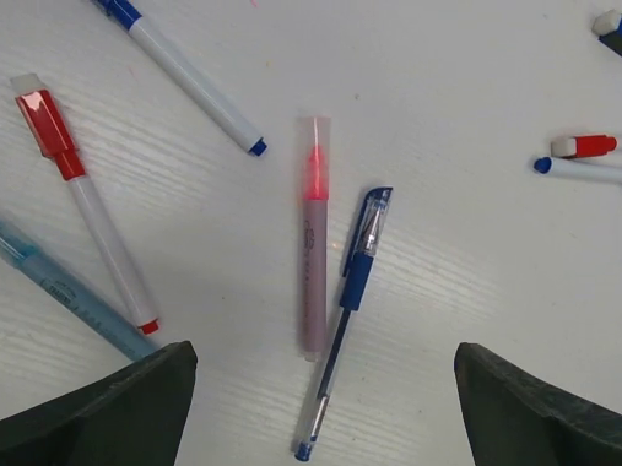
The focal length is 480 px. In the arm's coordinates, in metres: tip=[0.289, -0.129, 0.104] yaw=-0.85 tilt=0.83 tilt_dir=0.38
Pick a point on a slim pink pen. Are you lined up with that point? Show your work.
Slim pink pen: pixel (317, 162)
Spot straight below the gripper: (265, 312)
Gap right in the picture ≈ 0.026 m
Gap up in the picture ≈ 0.073 m
Picture right, in the arm's axes = (cos(yaw), sin(yaw)) = (cos(-0.85), sin(-0.85)) = (0.660, -0.751)
Picture up, in the arm's axes = (-sin(yaw), cos(yaw)) = (0.751, 0.660)
Move = gap right * picture right + gap up * picture up = 0.026 * (0.660, -0.751) + 0.073 * (0.751, 0.660) = (0.072, 0.029) m
Target = tip + move = (0.289, -0.129) + (0.072, 0.029) = (0.361, -0.100) m
Length of the move = sqrt(0.072^2 + 0.029^2) = 0.078 m
Lined up (within 0.02 m)? 0.078 >= 0.02, so no
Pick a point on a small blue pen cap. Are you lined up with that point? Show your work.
Small blue pen cap: pixel (618, 33)
Spot straight below the gripper: (265, 312)
Gap right in the picture ≈ 0.201 m
Gap up in the picture ≈ 0.152 m
Picture right, in the arm's axes = (cos(yaw), sin(yaw)) = (cos(-0.85), sin(-0.85)) = (0.660, -0.751)
Picture up, in the arm's axes = (-sin(yaw), cos(yaw)) = (0.751, 0.660)
Move = gap right * picture right + gap up * picture up = 0.201 * (0.660, -0.751) + 0.152 * (0.751, 0.660) = (0.247, -0.051) m
Target = tip + move = (0.289, -0.129) + (0.247, -0.051) = (0.536, -0.180) m
Length of the move = sqrt(0.247^2 + (-0.051)^2) = 0.252 m
Lined up (within 0.02 m)? 0.252 >= 0.02, so no
